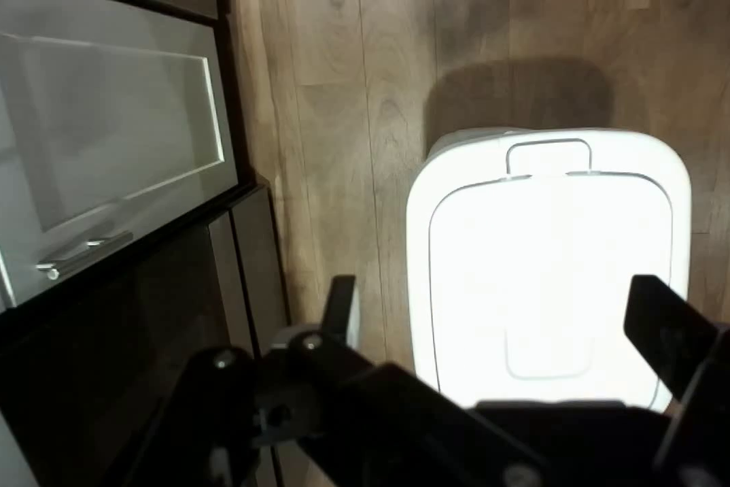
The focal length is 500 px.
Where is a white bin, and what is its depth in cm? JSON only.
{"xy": [548, 269], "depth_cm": 55.5}
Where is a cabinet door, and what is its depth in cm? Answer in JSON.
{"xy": [122, 116], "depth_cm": 63.0}
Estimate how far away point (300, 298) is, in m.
1.213
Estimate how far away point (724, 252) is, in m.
1.147
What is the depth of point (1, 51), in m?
0.449
